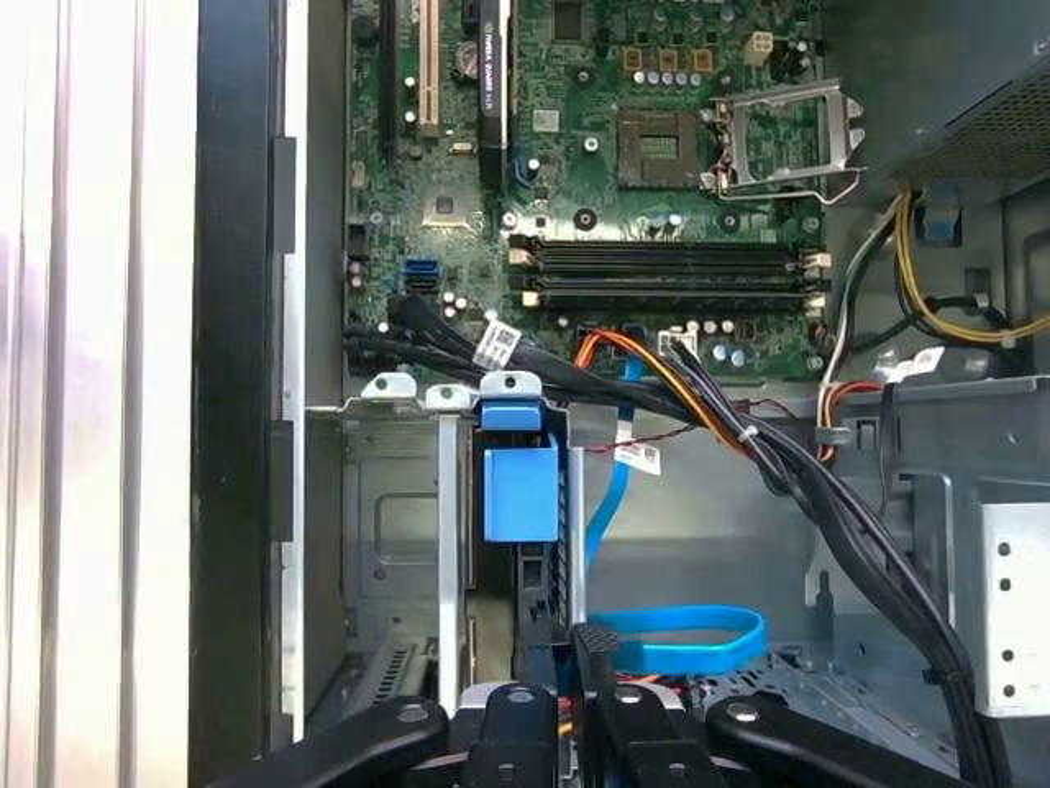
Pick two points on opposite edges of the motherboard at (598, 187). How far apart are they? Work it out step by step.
Actual size ≈ 23.7 cm
Endpoints: (348, 185), (817, 190)
Size in the image = √((817 - 348)² + (190 - 185)²) = 469 px
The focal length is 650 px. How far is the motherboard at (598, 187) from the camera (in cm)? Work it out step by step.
Depth = focal length × actual size / size in the image = 650 × 23.7 / 469 = 32.8 cm
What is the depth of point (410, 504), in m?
0.336
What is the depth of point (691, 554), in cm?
34.6
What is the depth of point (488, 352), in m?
0.259
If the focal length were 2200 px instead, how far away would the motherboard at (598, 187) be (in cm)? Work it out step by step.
Depth = focal length × actual size / size in the image = 2200 × 23.7 / 469 = 111.2 cm
